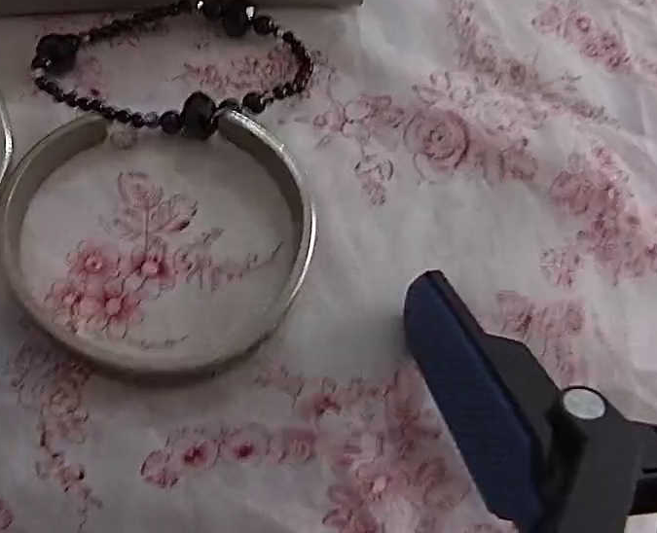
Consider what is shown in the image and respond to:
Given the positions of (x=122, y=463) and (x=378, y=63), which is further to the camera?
(x=378, y=63)

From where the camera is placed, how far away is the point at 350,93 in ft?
0.500

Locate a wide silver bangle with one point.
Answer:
(160, 250)

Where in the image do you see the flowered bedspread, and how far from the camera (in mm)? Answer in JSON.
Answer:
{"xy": [537, 94], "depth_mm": 162}

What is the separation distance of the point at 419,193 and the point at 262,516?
81 mm

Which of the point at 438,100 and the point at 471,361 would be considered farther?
the point at 438,100

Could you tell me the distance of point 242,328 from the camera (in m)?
0.122

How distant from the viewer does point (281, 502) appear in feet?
0.360

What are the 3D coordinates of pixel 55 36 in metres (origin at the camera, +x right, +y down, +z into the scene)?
(-0.072, -0.060, 0.139)

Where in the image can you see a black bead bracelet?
(177, 65)

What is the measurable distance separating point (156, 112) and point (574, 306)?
113 millimetres

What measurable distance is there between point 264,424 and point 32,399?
46 mm

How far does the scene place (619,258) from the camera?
14.4 centimetres

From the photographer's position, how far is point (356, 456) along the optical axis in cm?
11.6

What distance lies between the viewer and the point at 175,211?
0.131m

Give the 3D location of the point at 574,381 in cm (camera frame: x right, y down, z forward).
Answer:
(5.7, 2.8, 12.8)

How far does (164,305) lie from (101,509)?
0.044m

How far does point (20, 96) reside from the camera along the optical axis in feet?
0.445

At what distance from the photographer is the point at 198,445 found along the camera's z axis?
0.111 meters

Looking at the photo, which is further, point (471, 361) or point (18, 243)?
point (18, 243)
